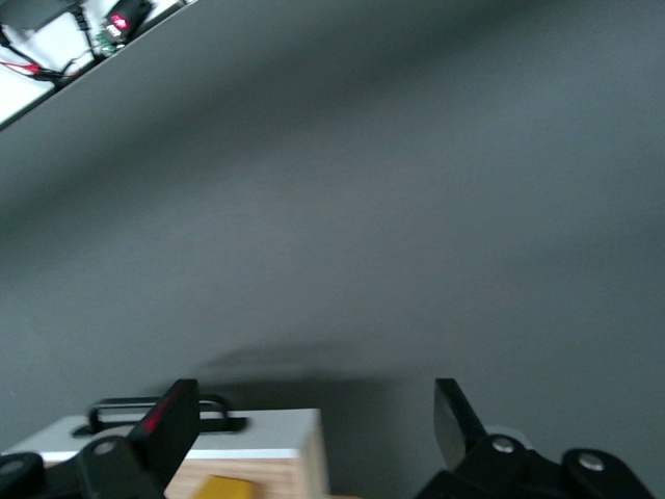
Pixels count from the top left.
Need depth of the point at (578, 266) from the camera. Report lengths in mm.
About 453 mm
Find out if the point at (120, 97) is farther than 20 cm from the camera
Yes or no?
Yes
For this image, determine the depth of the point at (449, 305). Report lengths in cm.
About 48.3 cm
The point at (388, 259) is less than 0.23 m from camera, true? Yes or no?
No
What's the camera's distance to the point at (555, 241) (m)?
About 0.452 m
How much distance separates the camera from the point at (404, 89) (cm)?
About 45.1 cm
